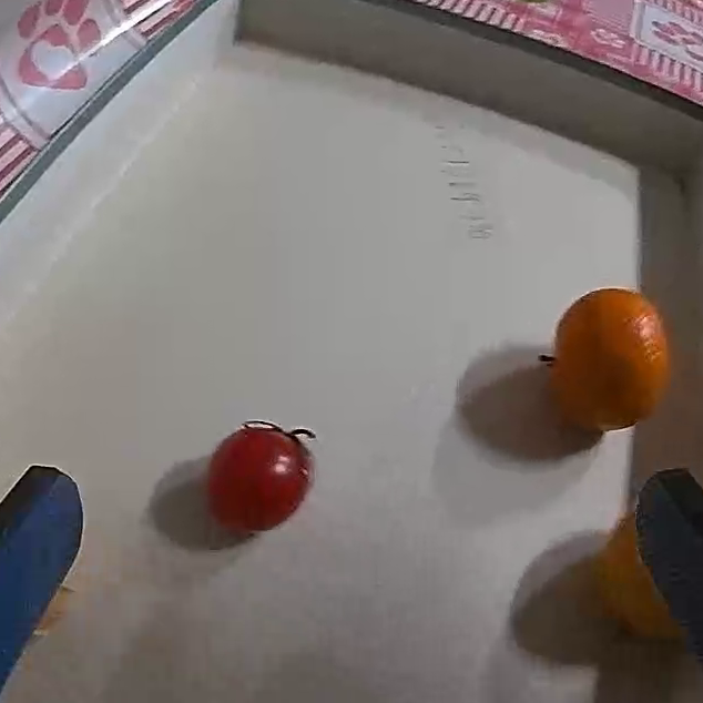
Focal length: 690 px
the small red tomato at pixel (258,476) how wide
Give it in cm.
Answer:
2.4 cm, roughly.
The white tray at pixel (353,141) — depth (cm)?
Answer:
24.8 cm, roughly.
